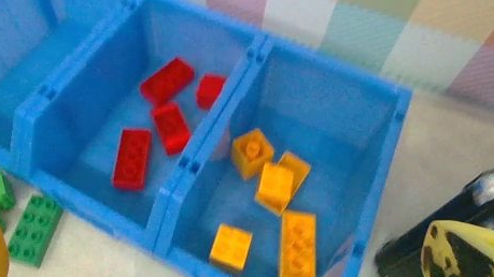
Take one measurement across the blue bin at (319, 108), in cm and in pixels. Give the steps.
True size: about 15.1 cm
Opposite edges: (198, 149), (373, 222)
Size in pixels = sqrt((373 - 198)^2 + (222 - 149)^2) = 190 px
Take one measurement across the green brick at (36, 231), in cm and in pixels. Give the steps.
True size: about 3.6 cm
Opposite edges: (18, 223), (52, 238)
Size in pixels = sqrt((52 - 18)^2 + (238 - 223)^2) = 37 px
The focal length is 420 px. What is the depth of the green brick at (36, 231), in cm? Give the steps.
Depth = focal length * true size / size in pixels = 420 * 3.6 / 37 = 40.9 cm
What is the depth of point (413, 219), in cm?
44.9
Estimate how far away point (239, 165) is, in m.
0.458
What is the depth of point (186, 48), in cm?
51.5
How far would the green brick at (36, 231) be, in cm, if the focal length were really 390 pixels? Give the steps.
Depth = focal length * true size / size in pixels = 390 * 3.6 / 37 = 37.9 cm
